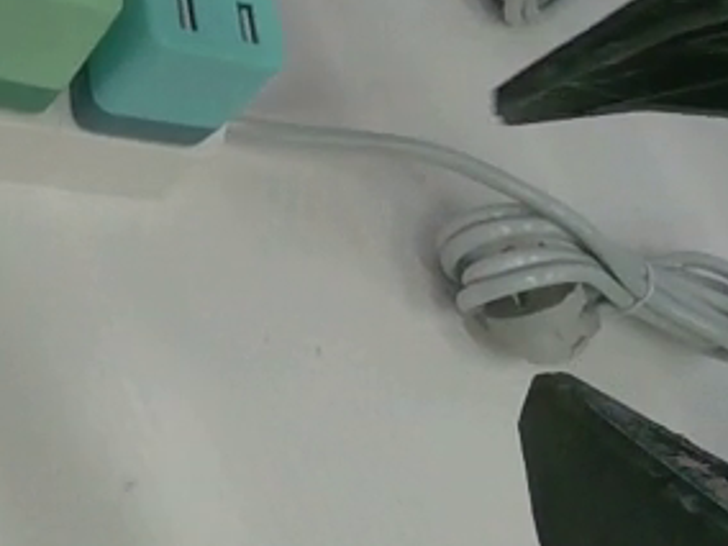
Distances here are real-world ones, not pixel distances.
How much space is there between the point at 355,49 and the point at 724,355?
196 mm

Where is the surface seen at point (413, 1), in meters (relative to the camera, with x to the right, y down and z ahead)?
(0.019, -0.111, 0.456)

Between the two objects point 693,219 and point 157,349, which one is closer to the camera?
point 157,349

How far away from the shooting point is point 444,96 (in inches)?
17.68

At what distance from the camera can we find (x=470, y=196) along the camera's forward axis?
0.44m

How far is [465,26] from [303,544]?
0.783 feet

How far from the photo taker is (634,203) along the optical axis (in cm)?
51.2

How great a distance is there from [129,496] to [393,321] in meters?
0.12

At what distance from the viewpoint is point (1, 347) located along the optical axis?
0.29 meters

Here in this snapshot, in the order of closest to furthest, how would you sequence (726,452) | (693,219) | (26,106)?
(26,106)
(726,452)
(693,219)

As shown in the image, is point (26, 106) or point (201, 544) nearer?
point (26, 106)

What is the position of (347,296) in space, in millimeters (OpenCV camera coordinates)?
(-7, 8, 378)

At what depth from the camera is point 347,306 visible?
377mm

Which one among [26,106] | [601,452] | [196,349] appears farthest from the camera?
[196,349]

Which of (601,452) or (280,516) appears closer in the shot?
(601,452)

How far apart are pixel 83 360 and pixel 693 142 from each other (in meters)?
0.36

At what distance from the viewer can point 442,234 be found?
1.336 ft

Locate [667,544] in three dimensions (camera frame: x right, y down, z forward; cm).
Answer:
(2.7, 2.5, 10.7)

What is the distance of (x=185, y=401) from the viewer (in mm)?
323

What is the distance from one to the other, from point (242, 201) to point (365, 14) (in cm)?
11.3

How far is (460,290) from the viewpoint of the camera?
0.40 m

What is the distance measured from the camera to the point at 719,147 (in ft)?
1.89

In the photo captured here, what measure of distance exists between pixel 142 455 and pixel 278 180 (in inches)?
4.40
